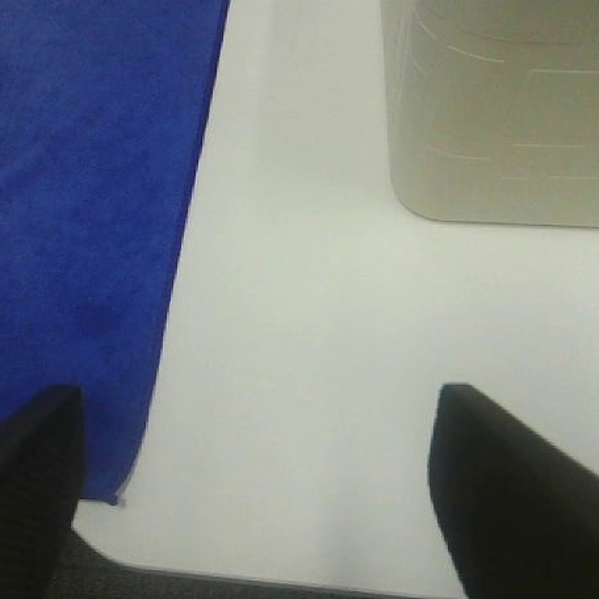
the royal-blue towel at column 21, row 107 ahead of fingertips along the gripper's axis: 14.4 in
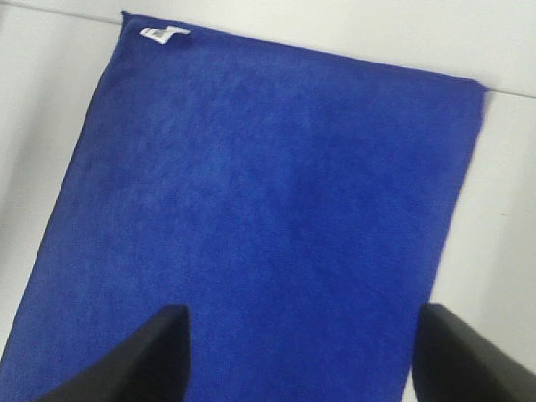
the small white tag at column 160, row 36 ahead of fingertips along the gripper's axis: 14.2 in
